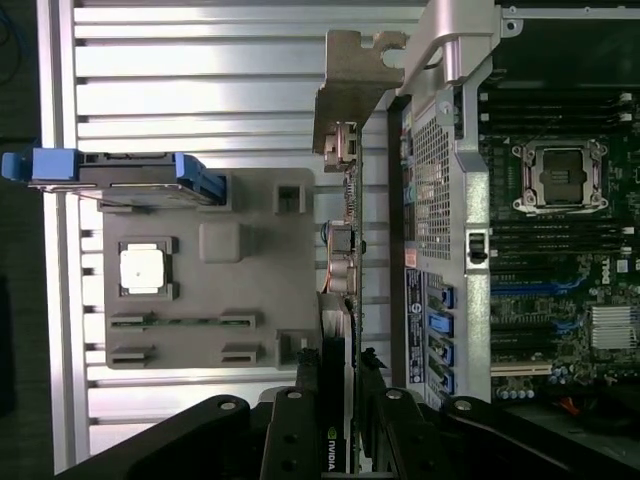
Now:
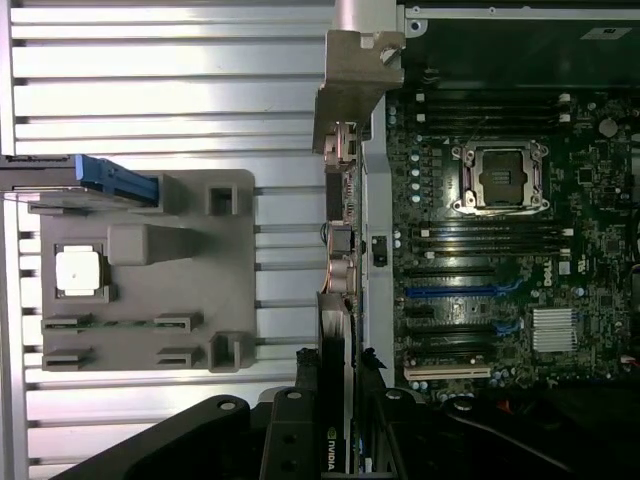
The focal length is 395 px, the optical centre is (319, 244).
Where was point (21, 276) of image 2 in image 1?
[83, 274]
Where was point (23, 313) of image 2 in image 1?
[84, 311]
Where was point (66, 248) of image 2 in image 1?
[130, 246]
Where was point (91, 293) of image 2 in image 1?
[155, 291]
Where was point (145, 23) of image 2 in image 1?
[207, 22]
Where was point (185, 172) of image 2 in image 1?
[247, 171]
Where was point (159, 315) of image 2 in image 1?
[222, 313]
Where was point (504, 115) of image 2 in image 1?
[564, 114]
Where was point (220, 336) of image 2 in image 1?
[283, 334]
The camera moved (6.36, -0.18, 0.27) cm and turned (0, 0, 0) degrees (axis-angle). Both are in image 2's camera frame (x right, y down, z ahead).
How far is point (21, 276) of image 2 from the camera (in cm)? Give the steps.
Same point in image 1: (83, 274)
Lens distortion: small
With the camera's turn undone = (83, 274) rotated by (0, 0, 0) degrees = (83, 274)
Shift in x = 83 - 21 = 62 px
Pixels from centre = 83 - 319 = -236 px
Depth = (focal length * move right - pixels from centre * move ahead) / shift = (395 * 6.36 - (-236) * 0.27) / 62 = (2512.2 - (-63.72)) / 62 = 2575.92 / 62 = 41.5 cm
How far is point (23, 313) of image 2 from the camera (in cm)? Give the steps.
Same point in image 1: (84, 311)
Lens distortion: small
With the camera's turn undone = (84, 311) rotated by (0, 0, 0) degrees = (84, 311)
Shift in x = 84 - 23 = 61 px
Pixels from centre = 84 - 319 = -235 px
Depth = (focal length * move right - pixels from centre * move ahead) / shift = (395 * 6.36 - (-235) * 0.27) / 61 = (2512.2 - (-63.45)) / 61 = 2575.65 / 61 = 42.2 cm
